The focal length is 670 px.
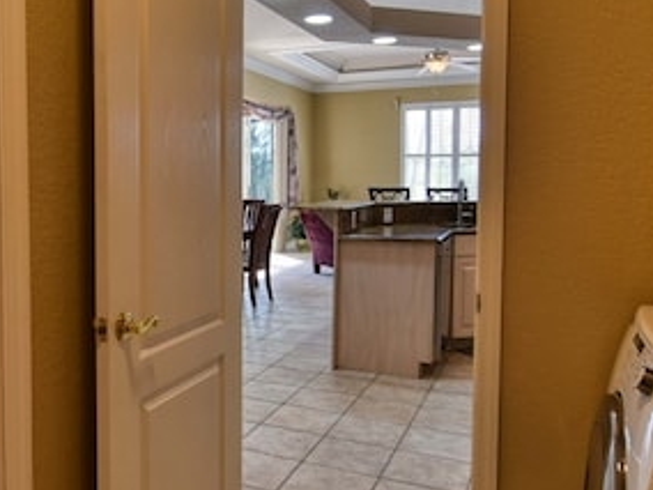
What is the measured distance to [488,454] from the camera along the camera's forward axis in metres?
1.98

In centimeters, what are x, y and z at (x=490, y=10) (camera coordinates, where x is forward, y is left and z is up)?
(184, -40, 61)

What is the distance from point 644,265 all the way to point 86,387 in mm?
1390

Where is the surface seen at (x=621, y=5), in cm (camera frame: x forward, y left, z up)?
(179, -68, 58)

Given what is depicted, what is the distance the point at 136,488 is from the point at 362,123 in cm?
944

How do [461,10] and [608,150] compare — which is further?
[461,10]

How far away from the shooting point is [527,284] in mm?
1918

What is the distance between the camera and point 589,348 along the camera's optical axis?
6.22ft

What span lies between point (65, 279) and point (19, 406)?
0.98 feet

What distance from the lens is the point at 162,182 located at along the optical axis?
5.15 feet

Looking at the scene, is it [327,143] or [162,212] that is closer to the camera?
[162,212]

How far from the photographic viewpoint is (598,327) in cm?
189

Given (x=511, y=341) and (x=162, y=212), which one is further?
(x=511, y=341)

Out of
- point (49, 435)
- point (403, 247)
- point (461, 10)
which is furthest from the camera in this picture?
point (461, 10)

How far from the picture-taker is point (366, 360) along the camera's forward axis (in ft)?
14.5

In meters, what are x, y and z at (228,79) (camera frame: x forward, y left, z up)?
(1.90, 0.29, 0.48)

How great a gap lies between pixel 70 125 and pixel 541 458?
1495 mm

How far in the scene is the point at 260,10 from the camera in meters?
5.73

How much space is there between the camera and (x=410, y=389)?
163 inches

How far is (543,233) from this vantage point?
189 centimetres

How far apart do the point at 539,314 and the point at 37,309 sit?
1280 millimetres

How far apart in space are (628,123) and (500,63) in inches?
12.9

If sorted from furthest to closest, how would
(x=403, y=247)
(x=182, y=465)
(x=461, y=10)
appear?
(x=461, y=10) → (x=403, y=247) → (x=182, y=465)
